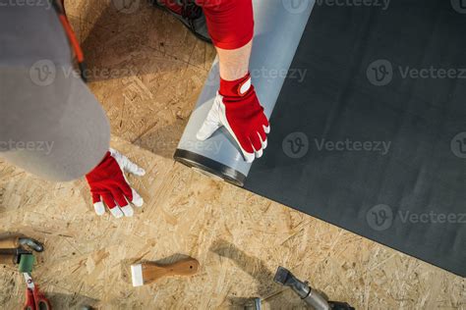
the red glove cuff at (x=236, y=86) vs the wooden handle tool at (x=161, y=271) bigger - the wooden handle tool
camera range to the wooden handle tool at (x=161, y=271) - 4.9 ft
